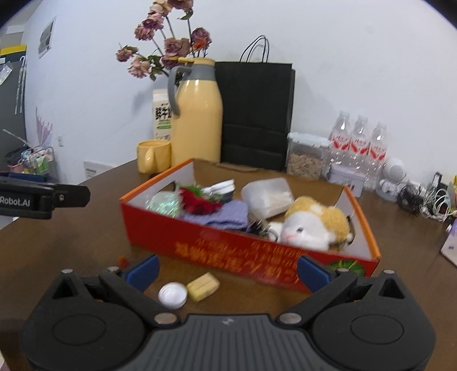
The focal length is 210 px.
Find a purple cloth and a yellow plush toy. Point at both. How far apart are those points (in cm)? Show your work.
Purple cloth: pixel (232, 215), depth ≈ 29.4 cm
Yellow plush toy: pixel (313, 226), depth ≈ 24.6 cm
Offset across the image ≈ 10.0 cm
Depth offset = 29.4 - 24.6 = 4.8 cm
Distance = √(offset across the image² + depth offset²) = √(10.0² + 4.8²) = 11.1 cm
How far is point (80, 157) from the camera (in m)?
1.16
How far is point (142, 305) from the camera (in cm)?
6.2
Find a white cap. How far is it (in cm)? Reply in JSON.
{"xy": [173, 294], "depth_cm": 21.2}
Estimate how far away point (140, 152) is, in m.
0.52
